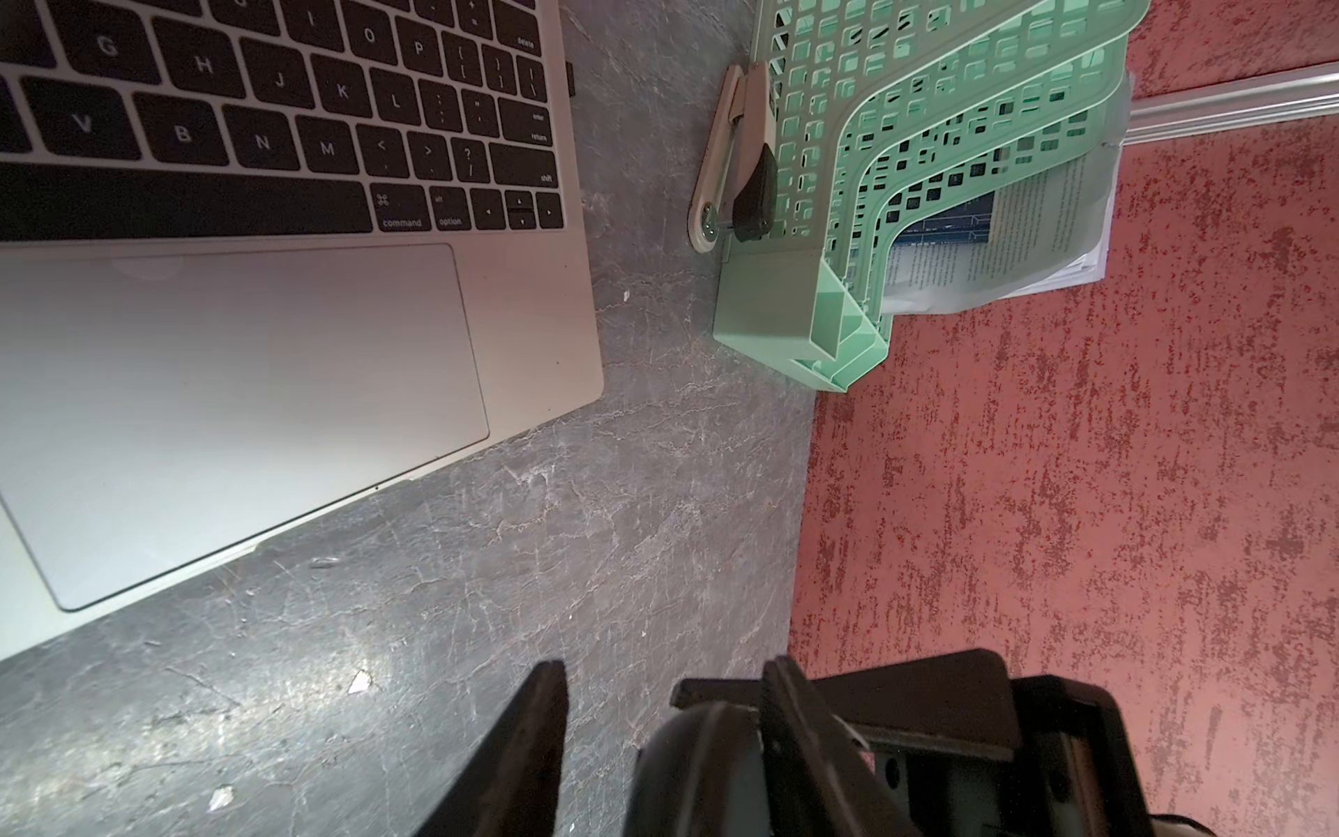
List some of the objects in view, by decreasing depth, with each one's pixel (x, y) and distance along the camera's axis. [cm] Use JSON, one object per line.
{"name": "green plastic file organizer", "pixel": [893, 114], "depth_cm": 42.8}
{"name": "stapler", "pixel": [735, 192], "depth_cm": 36.4}
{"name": "silver laptop", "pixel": [267, 267], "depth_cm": 15.6}

